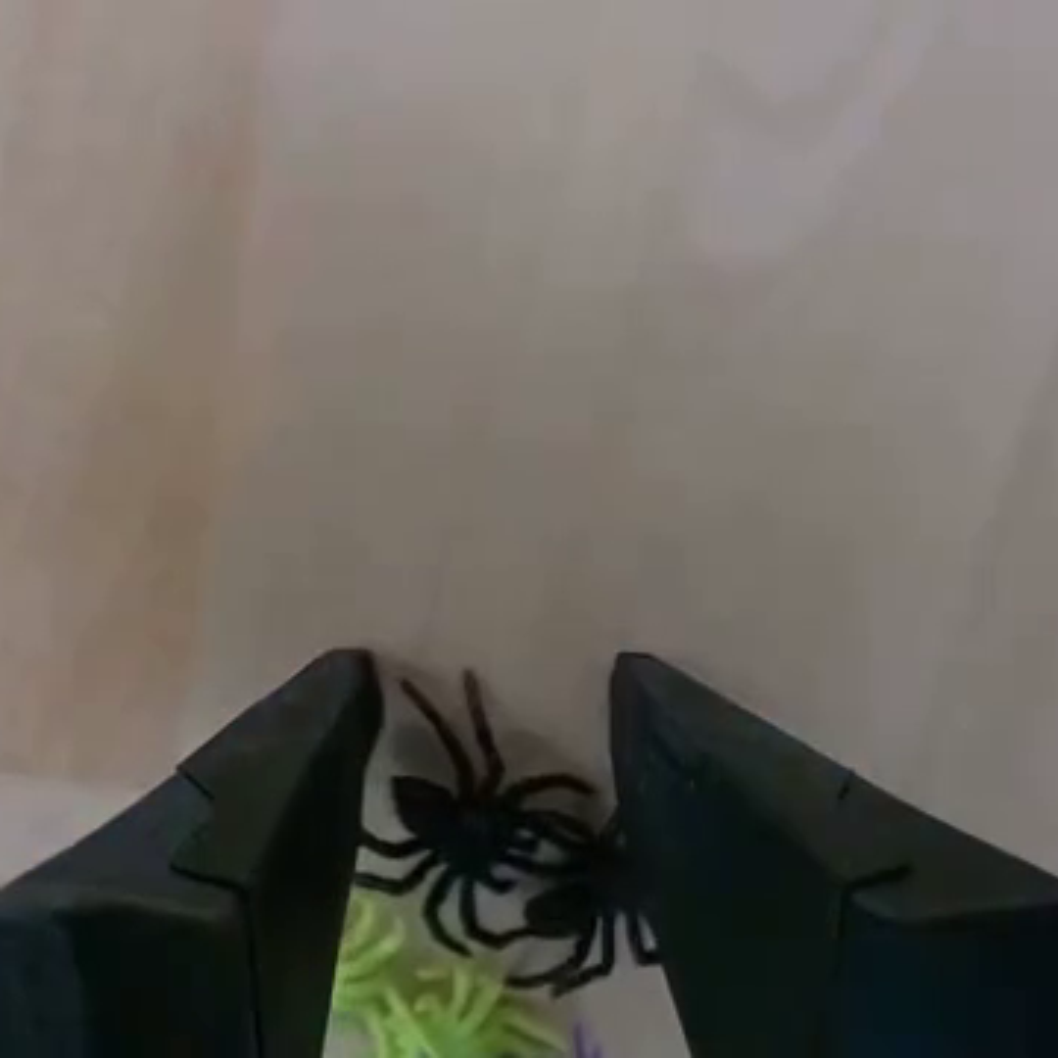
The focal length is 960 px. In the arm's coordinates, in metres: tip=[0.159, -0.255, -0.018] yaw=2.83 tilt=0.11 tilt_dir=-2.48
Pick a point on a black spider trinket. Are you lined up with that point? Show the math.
Black spider trinket: pixel (489, 839)
Where the gripper would land: (496, 702)
Offset right in the image ≈ -0.001 m
Offset up in the image ≈ -0.016 m
Image right, in the arm's axes = (cos(yaw), sin(yaw)) = (cos(2.83), sin(2.83)) = (-0.952, 0.307)
Image up, in the arm's axes = (-sin(yaw), cos(yaw)) = (-0.307, -0.952)
Move = offset right × image right + offset up × image up = -0.001 × (-0.952, 0.307) + (-0.016) × (-0.307, -0.952) = (0.006, 0.015) m
Goal = tip + move = (0.159, -0.255) + (0.006, 0.015) = (0.165, -0.240) m
Distance to move = √(0.006² + 0.015²) = 0.016 m
Lined up (within 0.02 m)? 0.016 < 0.02, so yes
